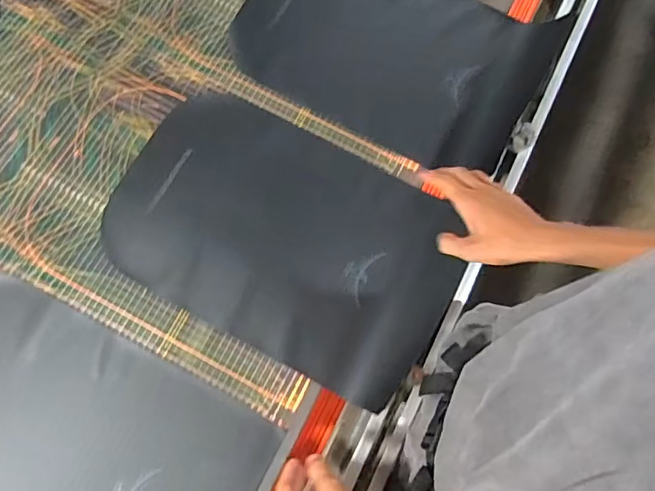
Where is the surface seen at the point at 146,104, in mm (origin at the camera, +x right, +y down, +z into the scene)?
(-277, -216, 790)

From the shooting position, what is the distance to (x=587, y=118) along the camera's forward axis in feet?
5.72

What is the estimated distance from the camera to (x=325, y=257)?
0.78m

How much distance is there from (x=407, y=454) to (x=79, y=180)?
22.71 inches

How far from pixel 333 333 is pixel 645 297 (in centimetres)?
47.3

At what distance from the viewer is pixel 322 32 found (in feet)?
2.87

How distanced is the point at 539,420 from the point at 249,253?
0.48m

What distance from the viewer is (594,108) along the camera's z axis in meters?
1.75

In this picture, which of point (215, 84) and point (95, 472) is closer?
point (95, 472)

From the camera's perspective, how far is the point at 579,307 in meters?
0.39

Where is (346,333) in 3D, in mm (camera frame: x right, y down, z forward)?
(25, 125, 760)

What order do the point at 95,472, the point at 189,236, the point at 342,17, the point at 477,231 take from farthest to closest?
1. the point at 342,17
2. the point at 189,236
3. the point at 95,472
4. the point at 477,231

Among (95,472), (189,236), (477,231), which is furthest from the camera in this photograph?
(189,236)

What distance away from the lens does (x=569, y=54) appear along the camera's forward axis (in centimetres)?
87.7

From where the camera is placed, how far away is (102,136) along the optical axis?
2.534ft

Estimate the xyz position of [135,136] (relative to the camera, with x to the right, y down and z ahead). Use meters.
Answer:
(-0.289, -0.163, 0.774)

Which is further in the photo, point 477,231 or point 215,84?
point 215,84

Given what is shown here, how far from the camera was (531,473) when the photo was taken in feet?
1.22

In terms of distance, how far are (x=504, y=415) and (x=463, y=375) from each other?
0.07 metres

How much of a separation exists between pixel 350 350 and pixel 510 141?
15.34 inches

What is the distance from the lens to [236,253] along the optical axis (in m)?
0.77

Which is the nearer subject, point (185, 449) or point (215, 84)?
point (185, 449)

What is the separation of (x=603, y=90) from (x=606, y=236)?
1.45 m
